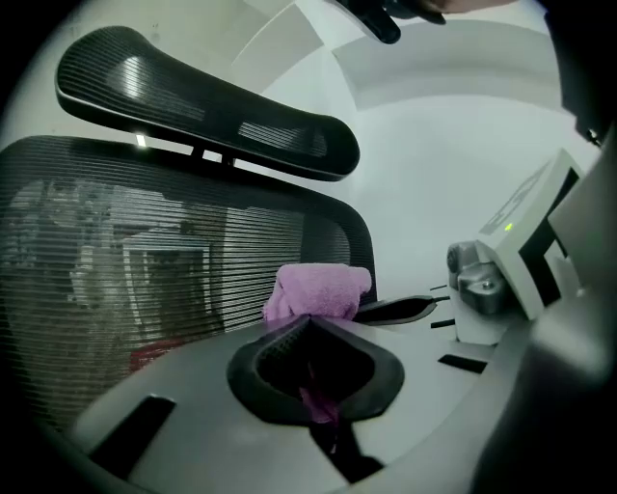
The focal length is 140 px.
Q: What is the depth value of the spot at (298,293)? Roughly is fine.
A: 12 centimetres.
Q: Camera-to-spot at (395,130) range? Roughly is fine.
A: 31 centimetres.
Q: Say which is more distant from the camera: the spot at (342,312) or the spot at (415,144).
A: The spot at (415,144).
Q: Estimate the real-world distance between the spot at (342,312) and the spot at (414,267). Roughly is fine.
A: 32 centimetres.
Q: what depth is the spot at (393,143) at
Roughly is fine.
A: 32 centimetres.
